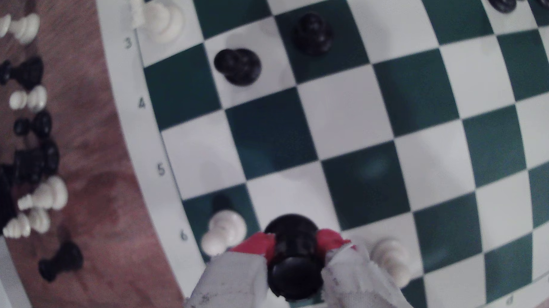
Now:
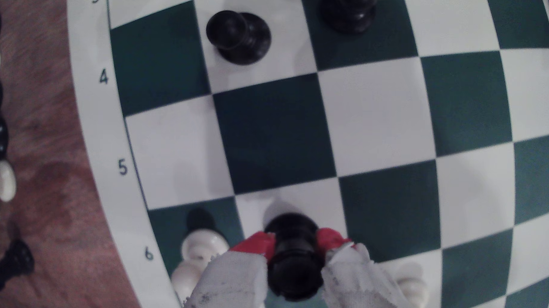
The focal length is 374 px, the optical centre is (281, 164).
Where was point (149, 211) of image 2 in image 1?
[183, 201]
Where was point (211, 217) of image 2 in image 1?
[230, 200]
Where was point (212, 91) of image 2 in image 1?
[224, 108]
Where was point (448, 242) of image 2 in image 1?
[417, 206]
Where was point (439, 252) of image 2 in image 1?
[410, 214]
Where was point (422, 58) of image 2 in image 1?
[373, 65]
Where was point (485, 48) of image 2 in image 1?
[426, 47]
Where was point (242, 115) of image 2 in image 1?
[246, 122]
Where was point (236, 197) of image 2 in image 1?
[247, 183]
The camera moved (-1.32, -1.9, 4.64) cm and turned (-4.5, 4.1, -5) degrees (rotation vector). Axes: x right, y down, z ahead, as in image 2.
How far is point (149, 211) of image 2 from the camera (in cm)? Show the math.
Same point in image 1: (183, 201)
Lens distortion: too large to triangulate
Depth by eye: about 13.6 cm
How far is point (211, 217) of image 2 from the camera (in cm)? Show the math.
Same point in image 1: (230, 200)
Lens distortion: small
With the camera's turn undone = (230, 200) rotated by (4.5, -4.1, 5) degrees = (201, 165)
Parallax in y = 165 - 217 = -52 px
Pixels from centre = 165 - 164 = 1 px
Depth = (focal length * move down - pixels from centre * move ahead) / parallax = (374 * (-1.9) - 1 * 4.64) / (-52) = (-710.6 - 4.64) / (-52) = -715.24 / (-52) = 13.8 cm
